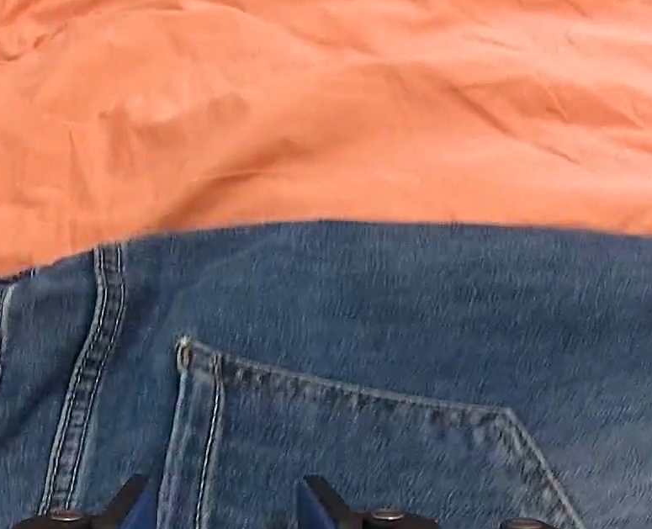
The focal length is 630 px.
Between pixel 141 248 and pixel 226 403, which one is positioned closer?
pixel 226 403

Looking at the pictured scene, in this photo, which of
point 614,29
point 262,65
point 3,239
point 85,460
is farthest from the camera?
point 614,29

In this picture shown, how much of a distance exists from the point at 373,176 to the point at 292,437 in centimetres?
13.7

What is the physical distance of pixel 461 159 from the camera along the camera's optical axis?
0.290 metres

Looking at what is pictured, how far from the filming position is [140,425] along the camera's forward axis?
0.176 meters

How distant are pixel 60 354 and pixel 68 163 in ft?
0.447

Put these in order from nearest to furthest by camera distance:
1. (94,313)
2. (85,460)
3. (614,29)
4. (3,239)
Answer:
(85,460)
(94,313)
(3,239)
(614,29)

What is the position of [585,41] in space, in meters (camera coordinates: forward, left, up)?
(0.372, -0.176, 0.150)

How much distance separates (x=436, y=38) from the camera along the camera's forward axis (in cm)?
36.1

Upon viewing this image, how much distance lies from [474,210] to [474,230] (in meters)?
0.039

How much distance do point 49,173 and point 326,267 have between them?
0.153m

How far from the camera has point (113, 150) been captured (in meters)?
0.290

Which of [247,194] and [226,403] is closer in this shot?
[226,403]

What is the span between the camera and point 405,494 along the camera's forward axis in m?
0.179

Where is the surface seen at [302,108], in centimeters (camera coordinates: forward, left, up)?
(29.2, 1.0, 7.4)

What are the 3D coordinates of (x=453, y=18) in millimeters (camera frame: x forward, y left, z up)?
(380, -87, 160)

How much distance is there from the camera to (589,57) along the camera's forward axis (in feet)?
1.182

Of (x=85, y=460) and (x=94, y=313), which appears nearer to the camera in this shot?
(x=85, y=460)

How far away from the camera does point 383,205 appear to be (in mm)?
270

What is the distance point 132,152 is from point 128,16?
0.137m

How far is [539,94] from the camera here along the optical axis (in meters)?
0.320

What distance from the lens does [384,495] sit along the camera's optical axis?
0.583 feet

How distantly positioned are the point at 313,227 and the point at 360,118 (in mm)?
89
